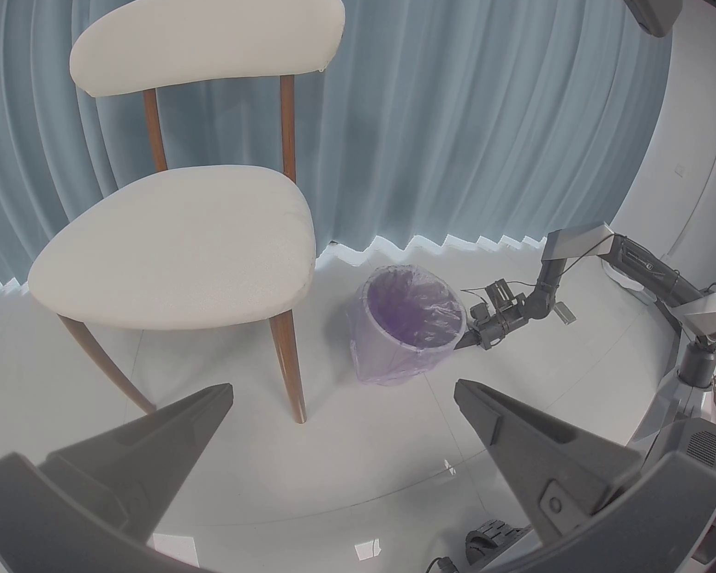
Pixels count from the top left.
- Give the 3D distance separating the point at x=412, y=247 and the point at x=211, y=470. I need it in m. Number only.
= 1.094
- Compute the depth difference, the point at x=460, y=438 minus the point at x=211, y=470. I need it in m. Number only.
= 0.116
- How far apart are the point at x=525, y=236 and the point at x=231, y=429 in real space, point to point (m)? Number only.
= 1.634
